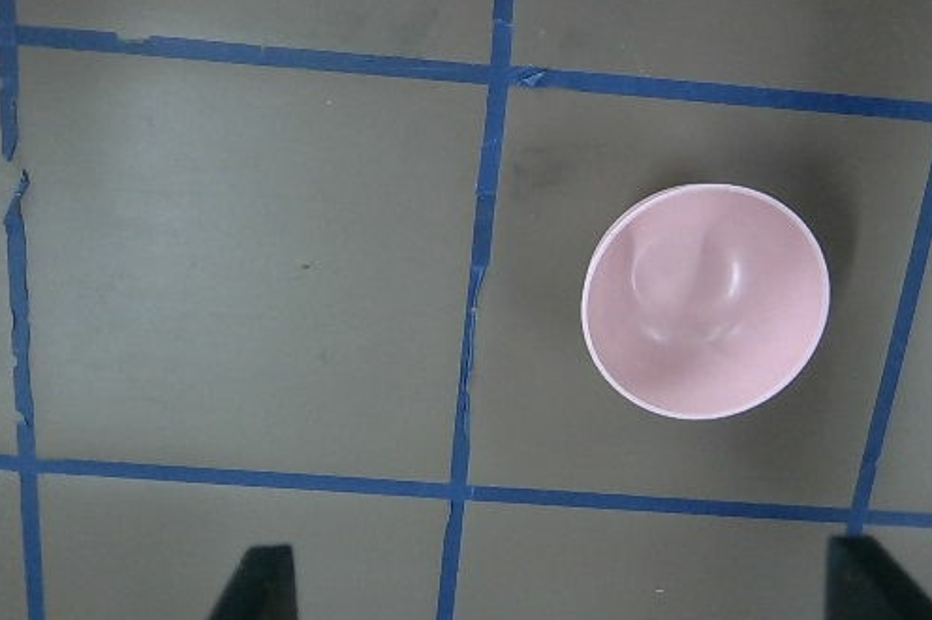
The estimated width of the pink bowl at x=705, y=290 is 0.12 m.
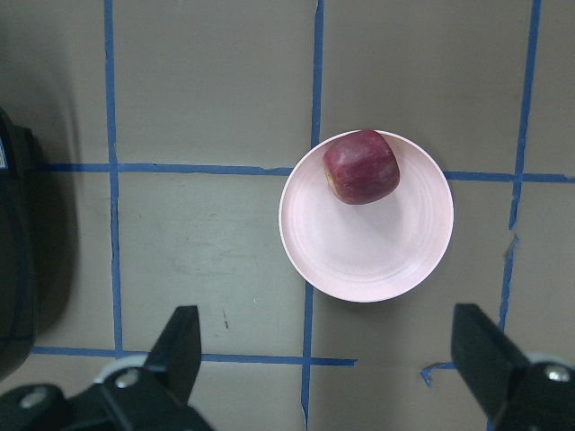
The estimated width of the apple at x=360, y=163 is 0.07 m.
